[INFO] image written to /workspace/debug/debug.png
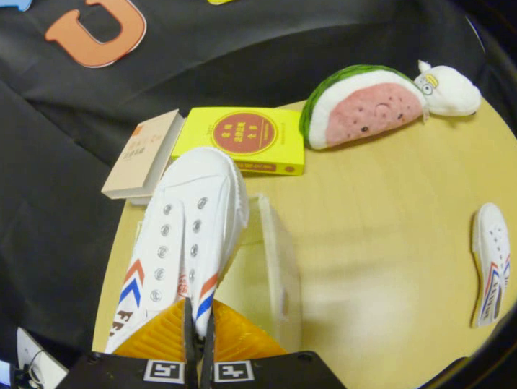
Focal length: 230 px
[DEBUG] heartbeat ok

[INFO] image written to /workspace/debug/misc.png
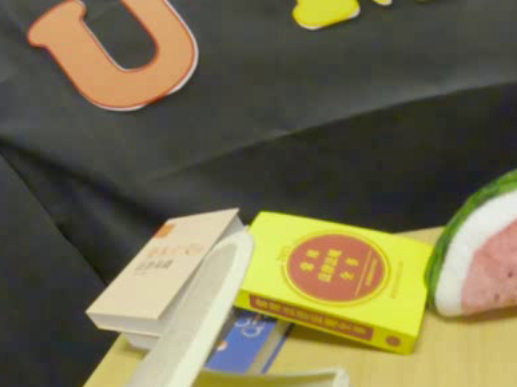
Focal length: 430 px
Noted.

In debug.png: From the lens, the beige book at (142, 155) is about 0.48 m away.
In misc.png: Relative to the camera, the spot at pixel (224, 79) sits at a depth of 0.76 m.
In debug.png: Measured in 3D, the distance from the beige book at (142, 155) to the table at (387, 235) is 0.53 m.
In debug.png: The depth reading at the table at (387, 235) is 0.33 m.
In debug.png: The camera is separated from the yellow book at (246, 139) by 0.45 m.
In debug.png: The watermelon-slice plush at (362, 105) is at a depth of 0.37 m.
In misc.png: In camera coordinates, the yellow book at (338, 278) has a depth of 0.52 m.
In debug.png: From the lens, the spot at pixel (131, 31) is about 0.42 m away.
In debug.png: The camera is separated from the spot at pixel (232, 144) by 0.44 m.
